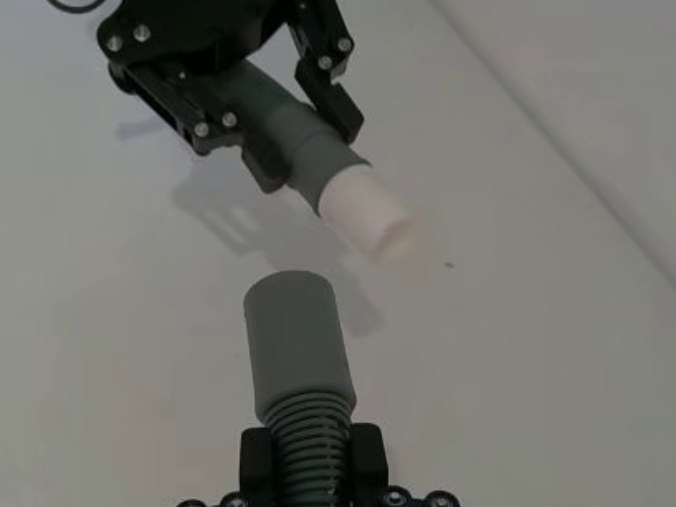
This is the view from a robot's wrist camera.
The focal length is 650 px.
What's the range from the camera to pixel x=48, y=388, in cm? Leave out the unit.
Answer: 25.3
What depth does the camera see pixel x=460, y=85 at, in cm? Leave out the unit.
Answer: 53.7
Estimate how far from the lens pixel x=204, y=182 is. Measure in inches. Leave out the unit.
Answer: 14.0
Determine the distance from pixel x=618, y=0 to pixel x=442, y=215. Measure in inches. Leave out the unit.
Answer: 8.2
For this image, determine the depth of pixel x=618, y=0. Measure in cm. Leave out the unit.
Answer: 48.1
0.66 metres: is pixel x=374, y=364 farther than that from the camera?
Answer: no
